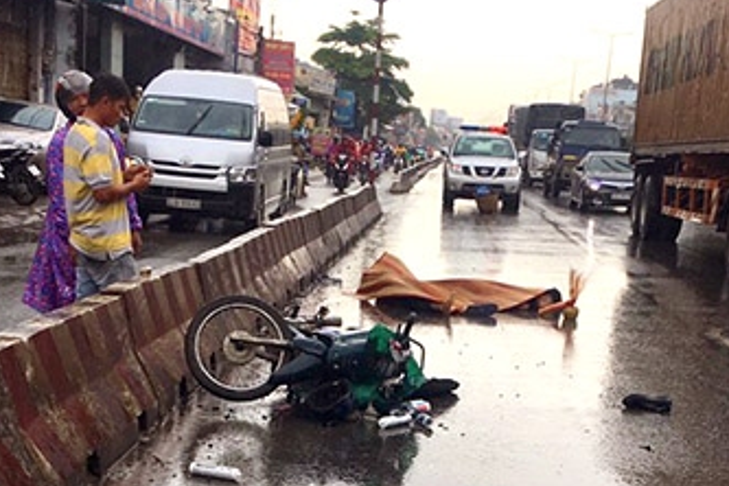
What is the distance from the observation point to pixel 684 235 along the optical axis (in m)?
20.1

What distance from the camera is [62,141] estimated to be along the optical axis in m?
5.04

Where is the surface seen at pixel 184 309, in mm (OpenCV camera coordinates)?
(-1119, 415, 6209)

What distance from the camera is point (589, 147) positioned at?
99.1ft

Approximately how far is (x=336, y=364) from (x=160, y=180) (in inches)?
351

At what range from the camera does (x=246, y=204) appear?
45.6ft

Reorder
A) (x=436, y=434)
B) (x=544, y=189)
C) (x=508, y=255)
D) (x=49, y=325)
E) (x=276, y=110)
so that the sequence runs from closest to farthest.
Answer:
(x=49, y=325)
(x=436, y=434)
(x=508, y=255)
(x=276, y=110)
(x=544, y=189)

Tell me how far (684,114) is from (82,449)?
13252 mm

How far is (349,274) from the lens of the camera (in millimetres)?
11294

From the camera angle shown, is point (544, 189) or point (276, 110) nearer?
point (276, 110)

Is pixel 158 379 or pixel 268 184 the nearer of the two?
pixel 158 379

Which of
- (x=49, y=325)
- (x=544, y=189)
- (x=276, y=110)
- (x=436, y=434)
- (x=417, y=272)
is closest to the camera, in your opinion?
(x=49, y=325)

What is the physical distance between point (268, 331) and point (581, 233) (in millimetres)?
13572

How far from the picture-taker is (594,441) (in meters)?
5.33

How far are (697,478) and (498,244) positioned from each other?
1064 cm

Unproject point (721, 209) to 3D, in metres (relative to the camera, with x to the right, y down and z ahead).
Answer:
(4.74, -0.45, 13.07)

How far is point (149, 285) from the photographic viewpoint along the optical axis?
5.66m

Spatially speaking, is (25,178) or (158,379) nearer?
(158,379)

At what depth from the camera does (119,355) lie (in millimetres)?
5054

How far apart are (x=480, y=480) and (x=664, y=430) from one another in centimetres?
149

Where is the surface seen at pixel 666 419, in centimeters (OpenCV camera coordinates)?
(177, 103, 580)

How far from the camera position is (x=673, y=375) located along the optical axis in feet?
22.6

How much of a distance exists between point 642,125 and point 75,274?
16.1 m
